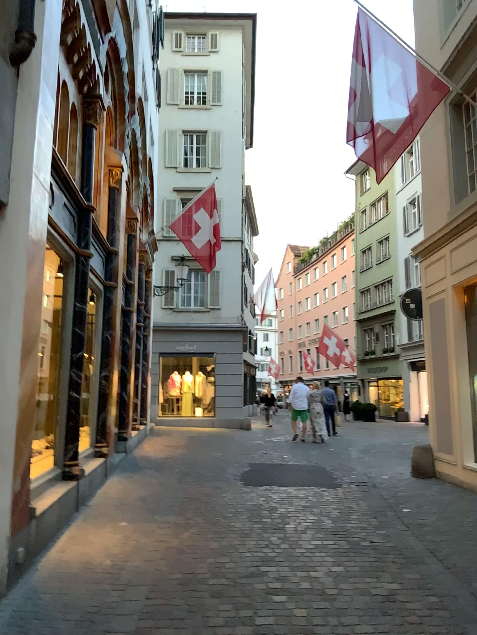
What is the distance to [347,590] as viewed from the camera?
3.56m

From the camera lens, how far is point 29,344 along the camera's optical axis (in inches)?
144

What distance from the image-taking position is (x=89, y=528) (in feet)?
15.9

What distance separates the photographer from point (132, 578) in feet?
12.4

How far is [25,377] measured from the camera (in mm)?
3645

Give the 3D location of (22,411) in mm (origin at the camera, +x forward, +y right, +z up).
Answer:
(3648, -1484, -698)

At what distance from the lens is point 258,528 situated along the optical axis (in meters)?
4.87

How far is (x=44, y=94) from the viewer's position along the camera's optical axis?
4.00 meters

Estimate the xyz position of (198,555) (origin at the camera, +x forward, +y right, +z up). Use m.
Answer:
(4.19, -0.31, -1.94)

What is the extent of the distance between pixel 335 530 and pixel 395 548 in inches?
23.1

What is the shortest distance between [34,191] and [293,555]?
3357 mm

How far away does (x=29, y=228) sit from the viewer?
3570 mm

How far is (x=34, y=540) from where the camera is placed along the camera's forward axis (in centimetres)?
437

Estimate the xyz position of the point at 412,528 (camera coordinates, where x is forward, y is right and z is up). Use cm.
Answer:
(495, 164, -204)
